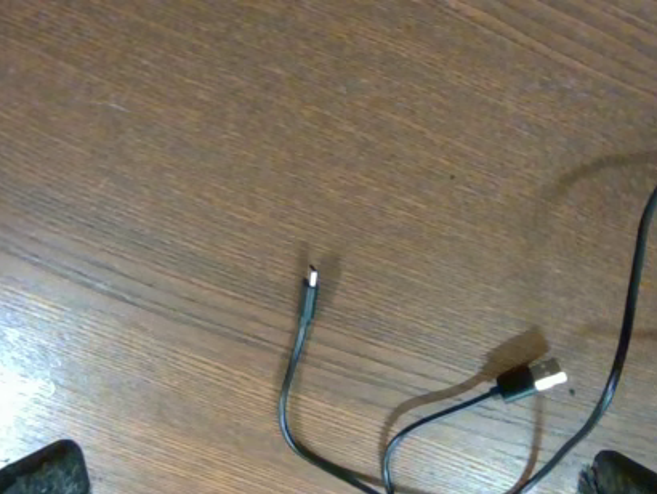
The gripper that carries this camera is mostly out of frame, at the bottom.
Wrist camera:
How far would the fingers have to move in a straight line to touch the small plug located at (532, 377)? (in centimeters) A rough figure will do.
17 cm

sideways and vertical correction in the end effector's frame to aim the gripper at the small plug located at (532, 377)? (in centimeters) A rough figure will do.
9 cm right, 7 cm down

